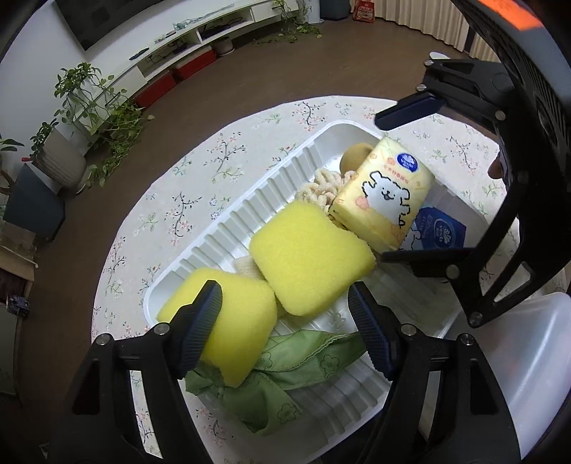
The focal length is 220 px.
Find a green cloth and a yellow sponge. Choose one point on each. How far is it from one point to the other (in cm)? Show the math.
Green cloth: pixel (304, 358), depth ≈ 11.9 cm
Yellow sponge: pixel (310, 260), depth ≈ 13.3 cm
Difference across the image ≈ 6.1 cm
Depth difference = 13.3 - 11.9 = 1.4 cm
Distance = sqrt(difference across the image^2 + depth difference^2) = sqrt(6.1^2 + 1.4^2) = 6.3 cm
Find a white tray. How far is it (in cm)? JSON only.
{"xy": [335, 406], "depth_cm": 12.7}
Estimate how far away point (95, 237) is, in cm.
85.5
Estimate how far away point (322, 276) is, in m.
0.128
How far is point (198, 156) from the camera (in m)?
0.253
